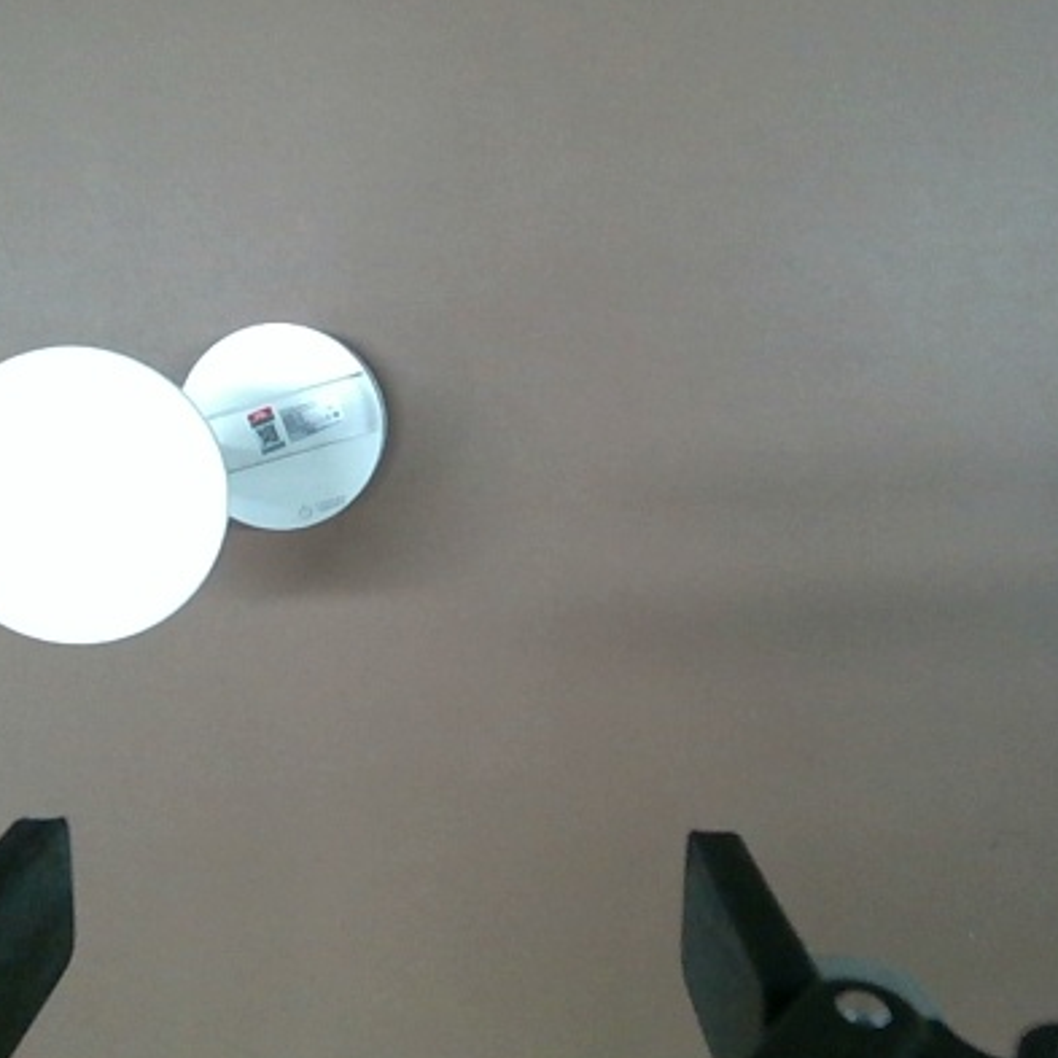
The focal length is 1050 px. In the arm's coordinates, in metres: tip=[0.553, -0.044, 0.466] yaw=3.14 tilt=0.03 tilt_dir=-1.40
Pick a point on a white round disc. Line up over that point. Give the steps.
White round disc: pixel (74, 477)
Going straight down, the gripper lands at: (433, 555)
Offset right in the image ~ -0.134 m
Offset up in the image ~ 0.059 m
Image right, in the arm's axes = (cos(yaw), sin(yaw)) = (cos(3.14), sin(3.14)) = (-1.000, 0.002)
Image up, in the arm's axes = (-sin(yaw), cos(yaw)) = (-0.002, -1.000)
Move = offset right * image right + offset up * image up = -0.134 * (-1.000, 0.002) + 0.059 * (-0.002, -1.000) = (0.134, -0.059) m
Target = tip + move = (0.553, -0.044) + (0.134, -0.059) = (0.687, -0.103) m
Distance to move = sqrt(0.134**2 + (-0.059)**2) = 0.146 m
Already lined up (within 0.02 m)? 0.146 >= 0.02, so no
